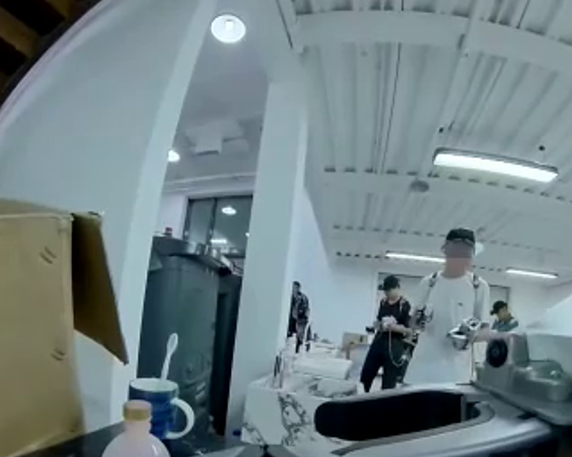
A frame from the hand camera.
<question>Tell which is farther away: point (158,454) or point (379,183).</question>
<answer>point (379,183)</answer>
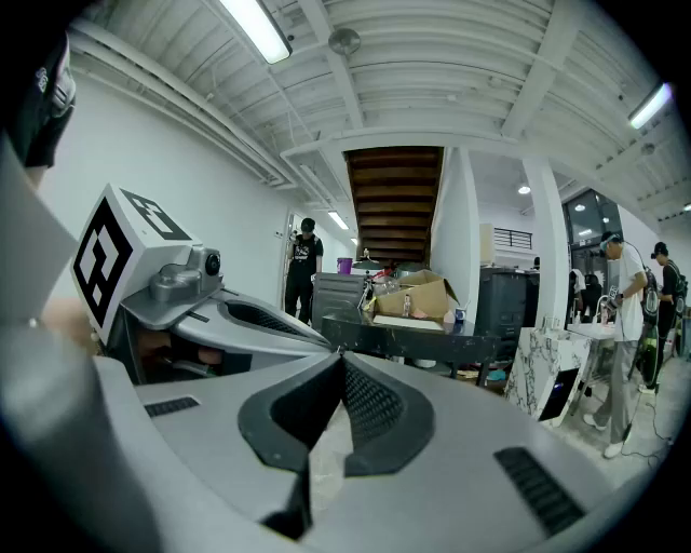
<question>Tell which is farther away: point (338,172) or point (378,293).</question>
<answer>point (338,172)</answer>
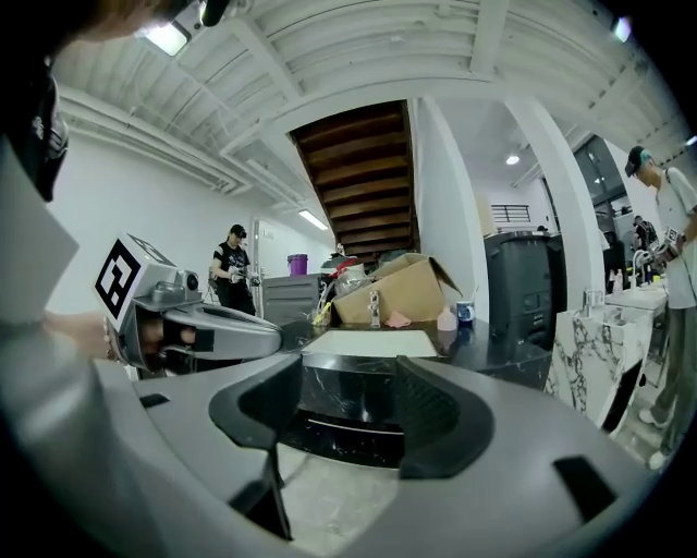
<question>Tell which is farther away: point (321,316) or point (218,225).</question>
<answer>point (218,225)</answer>
